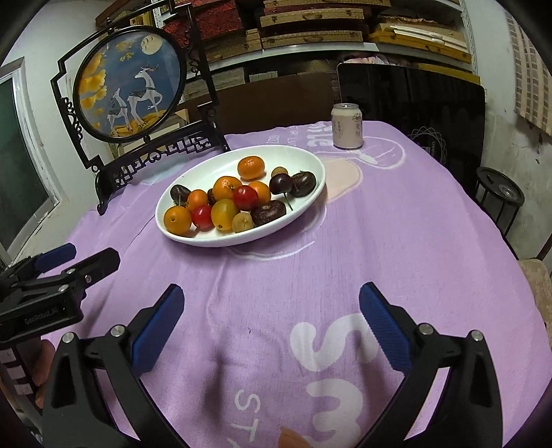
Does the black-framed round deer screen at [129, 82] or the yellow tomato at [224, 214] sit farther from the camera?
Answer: The black-framed round deer screen is farther.
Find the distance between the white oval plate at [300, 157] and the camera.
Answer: 33.9 centimeters, roughly.
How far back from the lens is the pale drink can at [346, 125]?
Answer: The depth is 36.4 centimeters.
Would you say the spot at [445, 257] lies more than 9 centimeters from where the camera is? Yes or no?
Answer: Yes
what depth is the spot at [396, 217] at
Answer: It's 22.4 centimeters away.
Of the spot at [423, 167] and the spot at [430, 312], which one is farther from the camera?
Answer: The spot at [423, 167], by depth.
